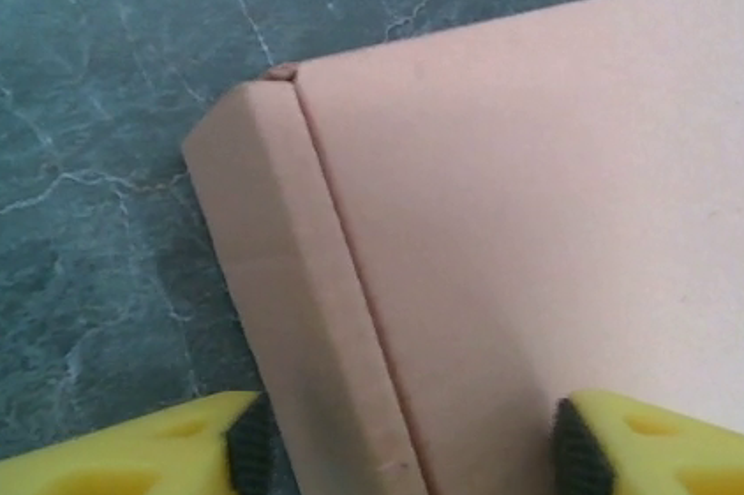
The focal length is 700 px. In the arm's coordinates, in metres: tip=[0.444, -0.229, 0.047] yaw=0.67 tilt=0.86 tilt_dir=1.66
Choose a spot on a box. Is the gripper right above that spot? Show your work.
Box: at (663, 196)
Spot straight below the gripper: (411, 423)
Offset right in the image: about 0.045 m
Offset up in the image: about 0.033 m
Image right, in the arm's axes = (cos(yaw), sin(yaw)) = (cos(0.67), sin(0.67)) = (0.784, 0.621)
Image up, in the arm's axes = (-sin(yaw), cos(yaw)) = (-0.621, 0.784)
Move = offset right * image right + offset up * image up = 0.045 * (0.784, 0.621) + 0.033 * (-0.621, 0.784) = (0.015, 0.054) m
New position = tip + move = (0.444, -0.229) + (0.015, 0.054) = (0.459, -0.175) m
Distance to move = sqrt(0.015^2 + 0.054^2) = 0.056 m
Lined up (within 0.02 m)? 0.056 >= 0.02, so no
